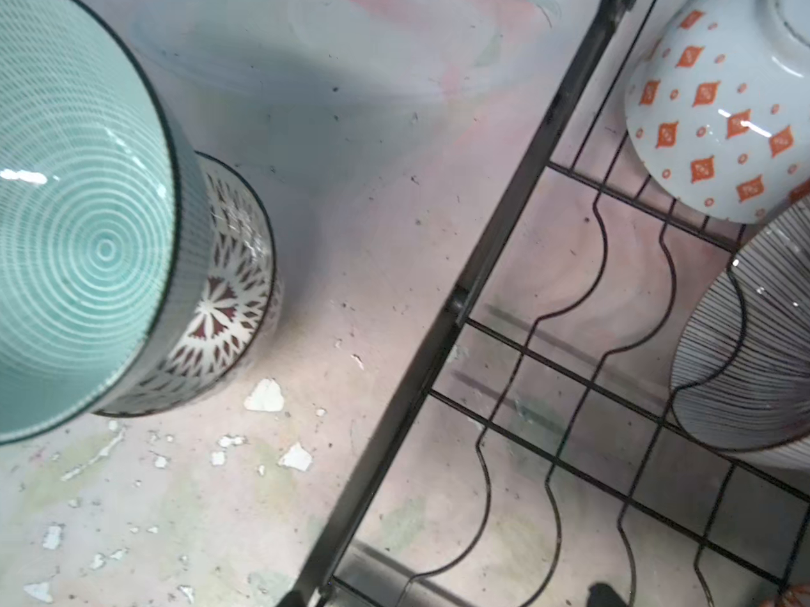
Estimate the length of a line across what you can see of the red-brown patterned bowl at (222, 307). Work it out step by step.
Actual span ≈ 9.5 cm
Edge pixels: (167, 411), (256, 194)
Span in the image = √((256 - 167)² + (411 - 194)²) = 235 px
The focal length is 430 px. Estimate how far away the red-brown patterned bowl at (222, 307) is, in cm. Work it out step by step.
Distance from the camera = focal length · actual span / span in the image = 430 · 9.5 / 235 = 17.4 cm
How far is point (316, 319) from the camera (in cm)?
24.0
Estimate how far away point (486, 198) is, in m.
0.250
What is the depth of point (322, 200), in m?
0.253
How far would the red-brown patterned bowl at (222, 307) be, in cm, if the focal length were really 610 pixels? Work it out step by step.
Distance from the camera = focal length · actual span / span in the image = 610 · 9.5 / 235 = 24.7 cm
